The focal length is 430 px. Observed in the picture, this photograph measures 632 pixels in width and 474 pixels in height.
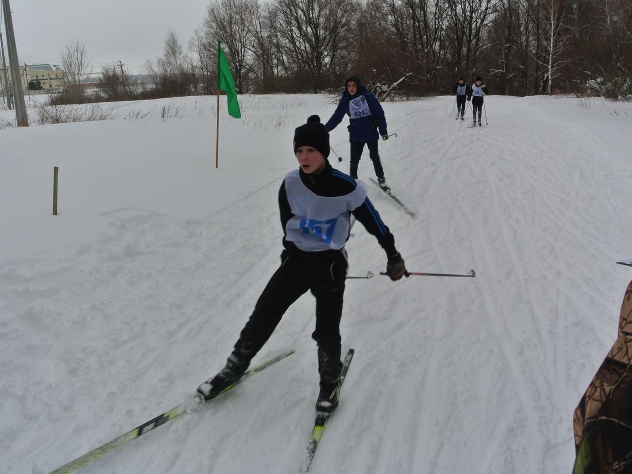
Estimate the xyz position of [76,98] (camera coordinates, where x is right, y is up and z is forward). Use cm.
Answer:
(-1374, 793, 2422)

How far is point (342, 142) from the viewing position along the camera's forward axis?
1226 centimetres

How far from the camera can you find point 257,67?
1749 inches

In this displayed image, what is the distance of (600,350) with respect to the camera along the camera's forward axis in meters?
3.43

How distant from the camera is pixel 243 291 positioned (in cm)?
466

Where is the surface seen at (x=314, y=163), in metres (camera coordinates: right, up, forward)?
(-0.01, 0.46, 2.67)

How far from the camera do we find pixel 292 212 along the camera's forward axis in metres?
2.83

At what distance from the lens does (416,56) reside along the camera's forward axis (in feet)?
108

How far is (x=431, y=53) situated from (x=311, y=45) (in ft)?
38.2

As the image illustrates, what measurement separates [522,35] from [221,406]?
49.6 m

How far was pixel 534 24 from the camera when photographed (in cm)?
4023

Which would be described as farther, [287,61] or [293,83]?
[287,61]

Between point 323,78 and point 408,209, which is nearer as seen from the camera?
point 408,209

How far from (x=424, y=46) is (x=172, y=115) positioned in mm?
35019

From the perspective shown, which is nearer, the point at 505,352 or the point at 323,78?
the point at 505,352

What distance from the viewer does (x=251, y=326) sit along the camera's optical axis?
9.50 feet

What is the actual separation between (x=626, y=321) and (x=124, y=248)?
484 centimetres

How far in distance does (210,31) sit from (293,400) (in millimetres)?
46939

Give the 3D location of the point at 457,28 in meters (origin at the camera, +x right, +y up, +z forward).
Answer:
(14.43, 21.27, 43.67)

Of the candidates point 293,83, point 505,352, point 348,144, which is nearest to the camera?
point 505,352

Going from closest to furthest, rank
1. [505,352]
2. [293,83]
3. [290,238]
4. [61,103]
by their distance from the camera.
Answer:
[290,238] < [505,352] < [61,103] < [293,83]

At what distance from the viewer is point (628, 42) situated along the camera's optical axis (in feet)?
70.8

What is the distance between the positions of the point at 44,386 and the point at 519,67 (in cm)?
4861
